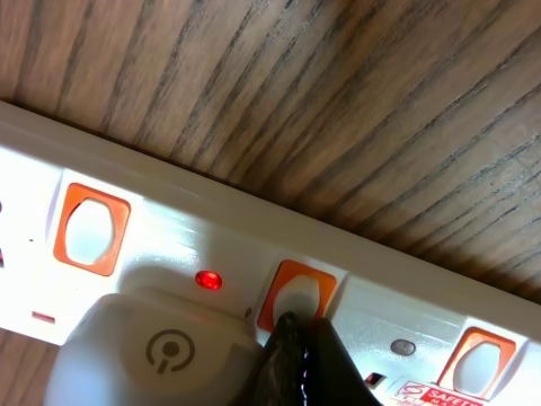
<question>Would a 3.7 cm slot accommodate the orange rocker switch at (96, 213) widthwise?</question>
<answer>Yep</answer>
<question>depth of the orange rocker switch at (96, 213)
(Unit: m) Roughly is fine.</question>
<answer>0.09 m</answer>
